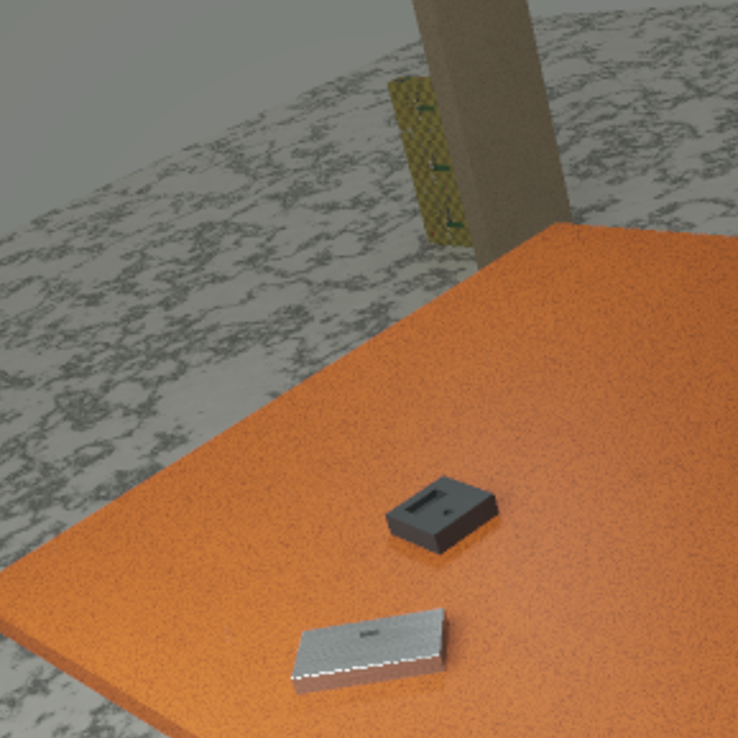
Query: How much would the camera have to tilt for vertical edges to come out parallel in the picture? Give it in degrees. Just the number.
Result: 23
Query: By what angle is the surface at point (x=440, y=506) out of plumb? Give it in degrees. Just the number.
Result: 85
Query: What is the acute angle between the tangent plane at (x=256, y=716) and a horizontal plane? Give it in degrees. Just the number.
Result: 0
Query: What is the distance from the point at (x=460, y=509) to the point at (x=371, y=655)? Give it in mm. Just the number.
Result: 195
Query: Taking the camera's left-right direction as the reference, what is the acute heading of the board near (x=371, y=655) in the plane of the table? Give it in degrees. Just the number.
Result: 6
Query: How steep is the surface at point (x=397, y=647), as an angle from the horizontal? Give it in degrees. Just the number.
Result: 1
